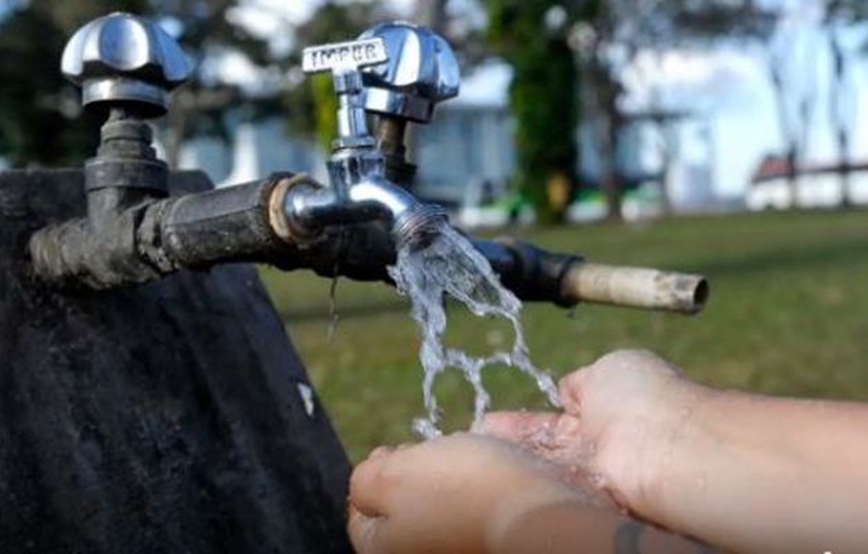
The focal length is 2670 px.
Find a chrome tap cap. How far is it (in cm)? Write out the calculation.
Pixel: (125, 63)
Opposite edges: (64, 50), (188, 75)
Apparent size = √((188 − 64)² + (75 − 50)²) = 126 px
Actual size ≈ 5.5 cm
Distance from the camera = focal length × actual size / apparent size = 2670 × 5.5 / 126 = 116.5 cm
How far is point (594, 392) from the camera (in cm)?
110.4
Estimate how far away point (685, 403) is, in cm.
106.4
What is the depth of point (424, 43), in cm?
115.4
